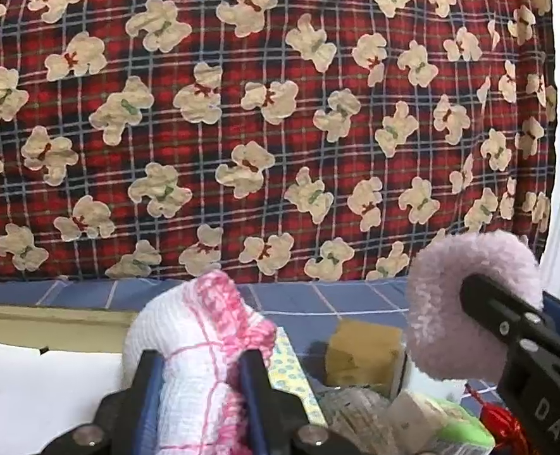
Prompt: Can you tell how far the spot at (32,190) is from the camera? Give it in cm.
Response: 40.4 cm.

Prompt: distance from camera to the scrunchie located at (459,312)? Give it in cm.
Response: 16.5 cm.

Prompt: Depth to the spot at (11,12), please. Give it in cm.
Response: 33.9 cm.

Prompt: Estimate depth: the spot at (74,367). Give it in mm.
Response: 264 mm.

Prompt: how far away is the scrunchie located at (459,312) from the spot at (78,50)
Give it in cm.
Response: 45.9 cm.

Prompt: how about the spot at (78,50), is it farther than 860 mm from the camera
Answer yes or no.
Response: No.

